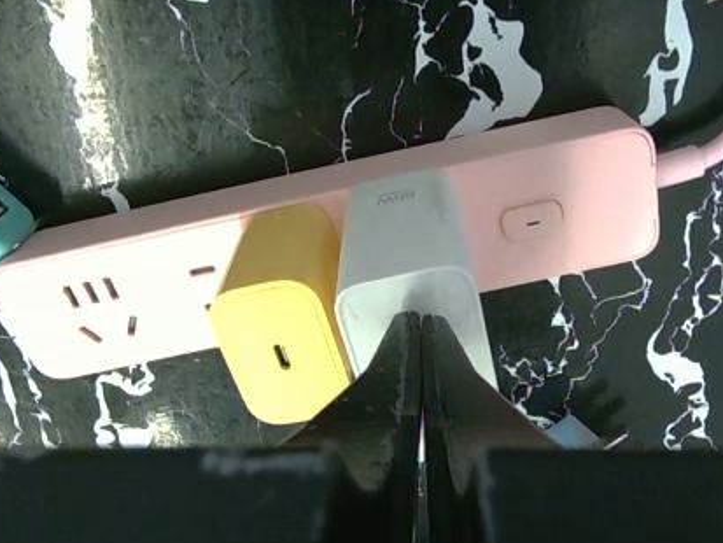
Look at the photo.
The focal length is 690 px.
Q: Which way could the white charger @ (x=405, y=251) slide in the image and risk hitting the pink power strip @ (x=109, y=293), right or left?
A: left
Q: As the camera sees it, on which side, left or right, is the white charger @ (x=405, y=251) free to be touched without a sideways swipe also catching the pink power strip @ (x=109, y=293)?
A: right
